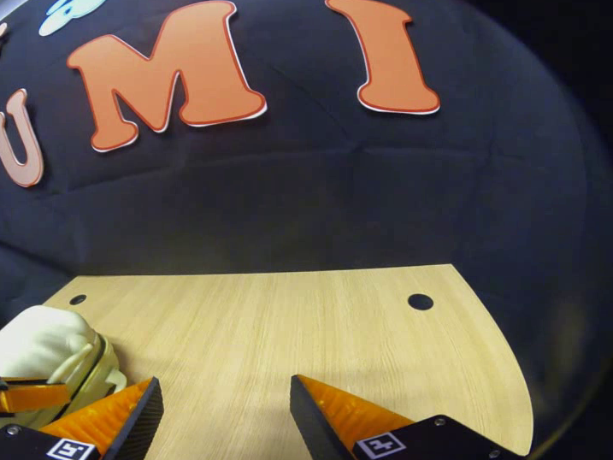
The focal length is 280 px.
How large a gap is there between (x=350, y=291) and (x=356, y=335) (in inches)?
4.88

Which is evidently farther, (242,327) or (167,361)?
(242,327)

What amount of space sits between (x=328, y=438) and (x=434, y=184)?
0.497 metres

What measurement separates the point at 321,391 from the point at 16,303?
0.965 meters

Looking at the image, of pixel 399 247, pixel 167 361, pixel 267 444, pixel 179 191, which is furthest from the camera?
pixel 399 247

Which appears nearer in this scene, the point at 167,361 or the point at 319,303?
the point at 167,361

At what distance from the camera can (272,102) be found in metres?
0.396

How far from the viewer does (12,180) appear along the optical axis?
0.395 m

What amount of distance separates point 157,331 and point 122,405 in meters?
0.391

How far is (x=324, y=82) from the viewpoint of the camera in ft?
1.262

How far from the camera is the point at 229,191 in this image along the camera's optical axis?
18.67 inches

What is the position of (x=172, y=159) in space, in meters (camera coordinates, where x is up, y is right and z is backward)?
(0.151, -0.227, -0.433)

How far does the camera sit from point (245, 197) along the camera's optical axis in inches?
18.99

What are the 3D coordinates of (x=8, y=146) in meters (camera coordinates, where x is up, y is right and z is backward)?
(0.299, -0.706, -0.349)

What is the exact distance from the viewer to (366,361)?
1.151ft

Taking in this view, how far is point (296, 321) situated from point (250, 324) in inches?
3.12

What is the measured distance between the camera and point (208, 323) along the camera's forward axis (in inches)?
16.97

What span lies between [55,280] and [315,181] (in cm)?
80.0

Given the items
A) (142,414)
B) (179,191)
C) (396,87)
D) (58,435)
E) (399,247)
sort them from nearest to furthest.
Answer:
(58,435)
(142,414)
(396,87)
(179,191)
(399,247)

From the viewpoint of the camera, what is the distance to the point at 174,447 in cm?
19.8

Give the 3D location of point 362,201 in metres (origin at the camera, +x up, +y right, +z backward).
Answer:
(0.060, 0.105, -0.494)

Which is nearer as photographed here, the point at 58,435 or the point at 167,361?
the point at 58,435

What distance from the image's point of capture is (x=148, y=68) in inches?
13.43
